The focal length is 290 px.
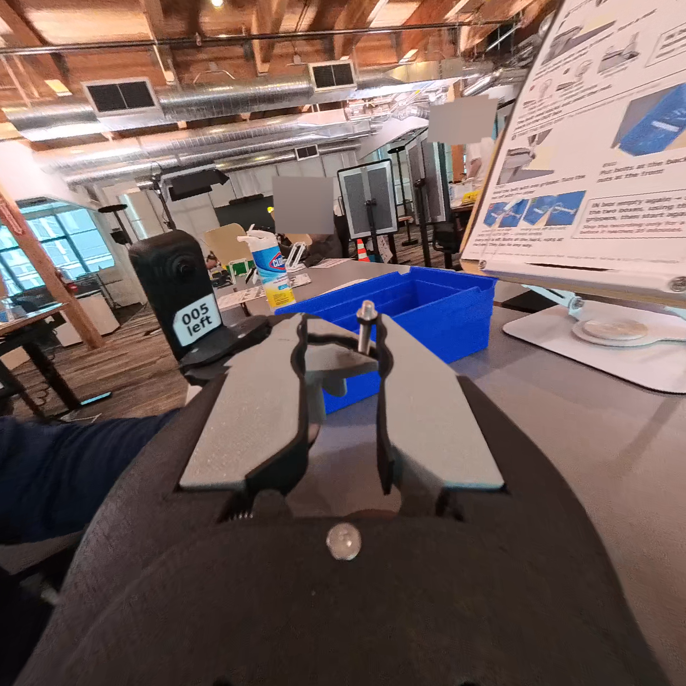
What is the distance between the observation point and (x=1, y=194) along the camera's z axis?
11.747 feet

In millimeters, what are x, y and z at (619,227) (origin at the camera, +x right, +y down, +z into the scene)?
(258, -108, 269)

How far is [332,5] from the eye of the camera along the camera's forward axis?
12.293ft

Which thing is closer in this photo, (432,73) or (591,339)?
(591,339)

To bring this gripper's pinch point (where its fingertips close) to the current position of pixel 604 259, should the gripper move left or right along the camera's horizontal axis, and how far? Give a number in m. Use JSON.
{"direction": "right", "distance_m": 0.247}

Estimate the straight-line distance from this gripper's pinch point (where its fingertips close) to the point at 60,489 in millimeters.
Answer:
361

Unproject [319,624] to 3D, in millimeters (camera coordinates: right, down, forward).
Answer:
(-3, 40, 41)

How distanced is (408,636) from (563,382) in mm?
369

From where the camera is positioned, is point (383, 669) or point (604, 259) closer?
point (383, 669)

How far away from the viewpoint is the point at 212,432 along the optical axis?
7.4cm

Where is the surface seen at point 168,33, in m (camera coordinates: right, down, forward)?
(-2.096, -3.706, 3.450)

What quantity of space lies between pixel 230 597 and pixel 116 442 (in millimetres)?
349

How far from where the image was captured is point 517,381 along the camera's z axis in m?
0.342

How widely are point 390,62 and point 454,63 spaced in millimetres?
1076

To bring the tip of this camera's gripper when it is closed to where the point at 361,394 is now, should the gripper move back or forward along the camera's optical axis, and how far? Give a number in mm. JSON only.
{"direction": "forward", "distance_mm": 222}

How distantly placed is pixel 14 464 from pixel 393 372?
40.4cm

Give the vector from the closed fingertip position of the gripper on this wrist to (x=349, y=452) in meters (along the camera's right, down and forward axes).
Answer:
(0.008, 0.129, 0.149)

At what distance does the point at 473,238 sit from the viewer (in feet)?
1.394

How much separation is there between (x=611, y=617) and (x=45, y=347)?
6655mm

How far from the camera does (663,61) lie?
0.259m

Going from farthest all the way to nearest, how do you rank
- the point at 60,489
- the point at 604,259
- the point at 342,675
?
the point at 60,489, the point at 604,259, the point at 342,675

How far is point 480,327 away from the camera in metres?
0.401

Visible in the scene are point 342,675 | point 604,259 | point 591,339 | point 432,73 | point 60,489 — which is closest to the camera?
point 342,675

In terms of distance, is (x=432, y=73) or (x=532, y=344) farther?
(x=432, y=73)

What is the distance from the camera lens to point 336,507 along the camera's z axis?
249 millimetres

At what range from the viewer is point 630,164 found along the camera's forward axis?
0.883ft

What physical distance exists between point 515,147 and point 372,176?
3.515 feet
